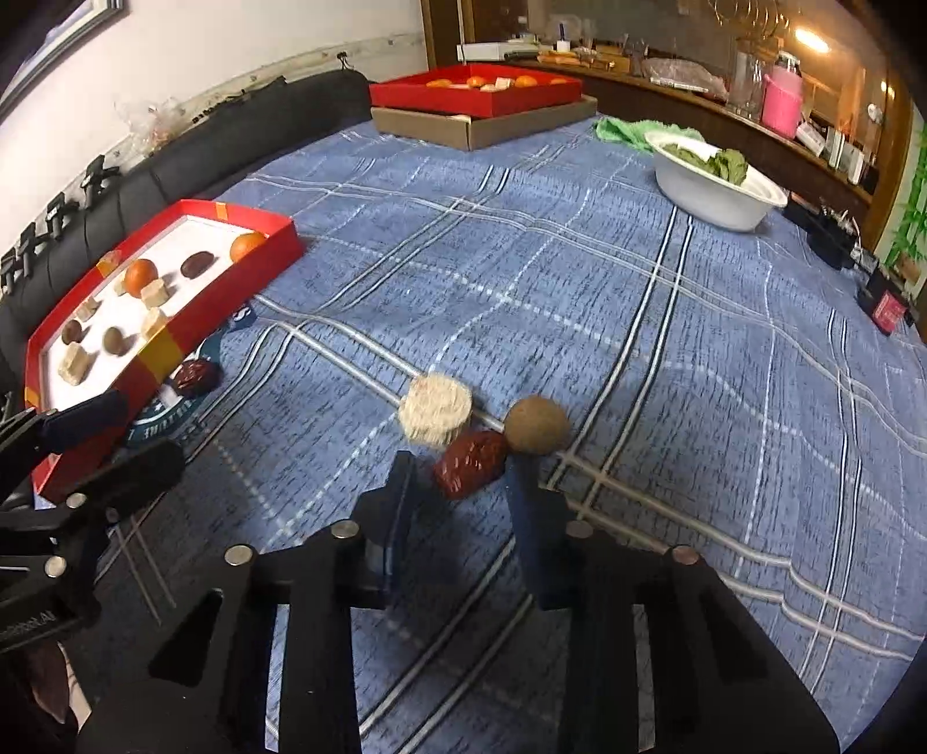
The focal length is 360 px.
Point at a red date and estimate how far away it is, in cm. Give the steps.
Position in the image: (471, 460)
Endpoints: (439, 488), (503, 437)
Apparent size = sqrt((503 - 439)**2 + (488 - 437)**2) = 82 px
True size ~ 2.9 cm
Distance from the camera = focal length * true size / apparent size = 360 * 2.9 / 82 = 12.7 cm
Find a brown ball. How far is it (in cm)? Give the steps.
Position in the image: (535, 424)
Endpoints: (503, 425), (572, 425)
Apparent size = 572 - 503 = 69 px
True size ~ 2.5 cm
Distance from the camera = focal length * true size / apparent size = 360 * 2.5 / 69 = 13.0 cm
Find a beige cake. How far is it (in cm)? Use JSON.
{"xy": [435, 415], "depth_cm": 12.8}
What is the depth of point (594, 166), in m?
0.306
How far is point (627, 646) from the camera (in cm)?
4.3
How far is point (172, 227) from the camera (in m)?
0.301
